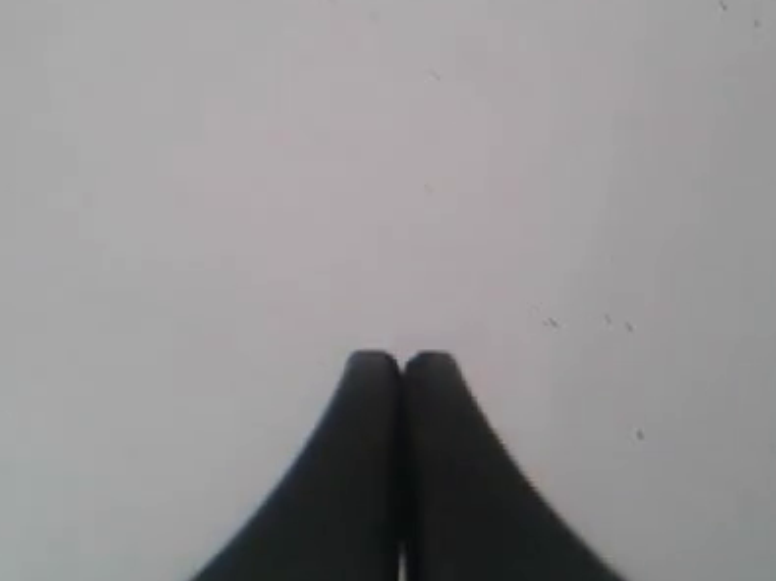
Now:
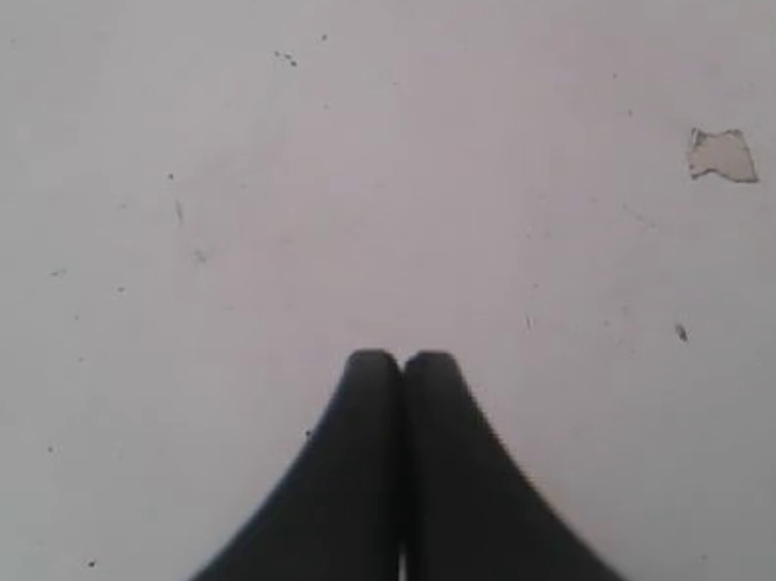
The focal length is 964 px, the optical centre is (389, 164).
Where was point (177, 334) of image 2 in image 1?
out of view
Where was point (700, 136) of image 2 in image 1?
out of view
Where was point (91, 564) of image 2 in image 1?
out of view
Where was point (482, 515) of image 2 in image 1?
on the gripper
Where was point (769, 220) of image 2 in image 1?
out of view
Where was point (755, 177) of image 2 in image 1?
out of view
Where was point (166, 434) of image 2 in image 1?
out of view
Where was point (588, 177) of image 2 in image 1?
out of view
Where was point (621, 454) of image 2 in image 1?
out of view
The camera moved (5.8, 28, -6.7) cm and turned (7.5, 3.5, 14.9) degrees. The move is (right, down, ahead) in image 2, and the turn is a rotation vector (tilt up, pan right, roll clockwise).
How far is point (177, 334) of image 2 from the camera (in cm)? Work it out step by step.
Same point in image 1: out of view, so can't triangulate
Estimated depth ≈ 24.5 cm
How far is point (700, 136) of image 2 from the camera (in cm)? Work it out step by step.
Same point in image 1: out of view, so can't triangulate
Estimated depth ≈ 30.8 cm
